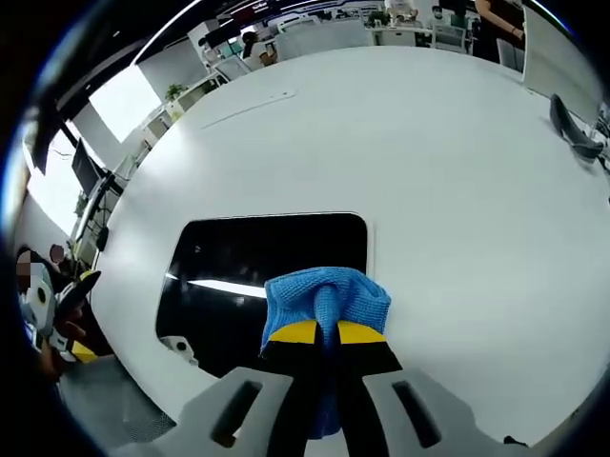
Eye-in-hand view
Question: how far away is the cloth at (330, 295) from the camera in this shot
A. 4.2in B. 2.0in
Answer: A

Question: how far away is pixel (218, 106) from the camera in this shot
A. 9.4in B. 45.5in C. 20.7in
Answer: C

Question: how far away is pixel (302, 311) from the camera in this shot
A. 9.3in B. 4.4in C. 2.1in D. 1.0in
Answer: B

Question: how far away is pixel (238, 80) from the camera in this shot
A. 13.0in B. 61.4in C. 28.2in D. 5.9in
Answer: C

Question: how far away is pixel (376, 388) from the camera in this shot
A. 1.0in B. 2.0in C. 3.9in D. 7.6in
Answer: B

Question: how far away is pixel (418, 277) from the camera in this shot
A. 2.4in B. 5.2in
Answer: B

